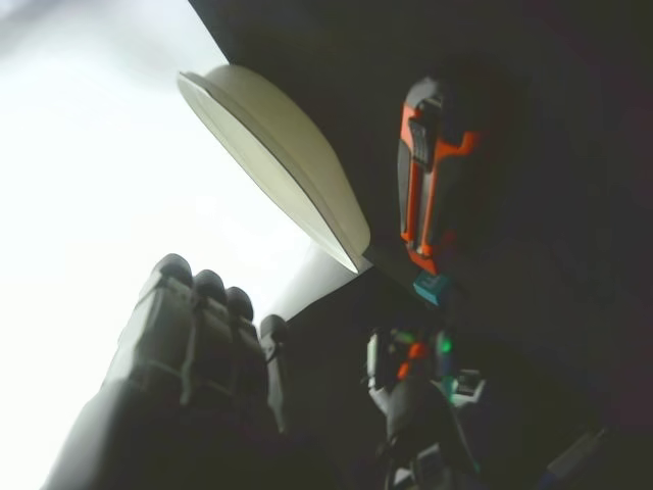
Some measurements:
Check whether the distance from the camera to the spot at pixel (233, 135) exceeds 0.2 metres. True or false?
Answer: true
